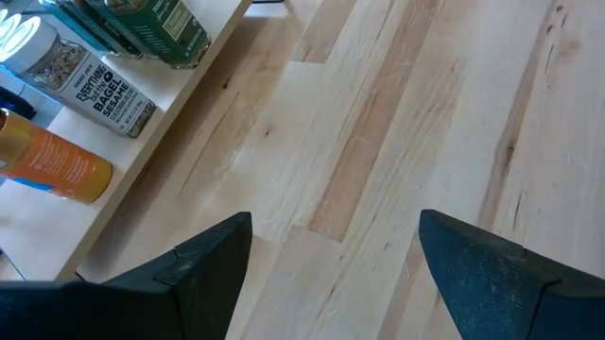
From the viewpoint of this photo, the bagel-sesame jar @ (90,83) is 255mm away.
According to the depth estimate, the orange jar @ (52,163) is 244mm from the camera.
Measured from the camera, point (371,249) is 213mm away.
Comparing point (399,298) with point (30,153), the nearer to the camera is point (399,298).
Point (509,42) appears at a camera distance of 242mm.
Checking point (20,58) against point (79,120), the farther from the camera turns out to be point (79,120).
